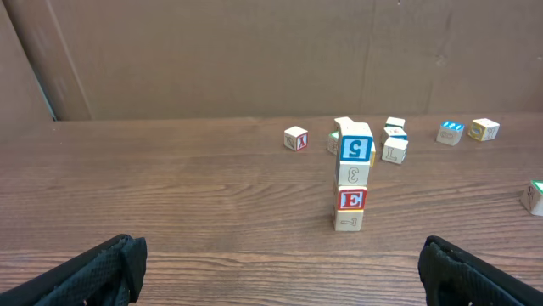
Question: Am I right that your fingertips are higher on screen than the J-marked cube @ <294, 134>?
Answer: No

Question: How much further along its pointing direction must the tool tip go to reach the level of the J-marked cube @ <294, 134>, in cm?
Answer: 36.7cm

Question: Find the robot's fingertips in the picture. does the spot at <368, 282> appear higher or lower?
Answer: Lower

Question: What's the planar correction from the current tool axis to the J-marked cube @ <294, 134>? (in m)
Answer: Right 0.037m, down 0.106m

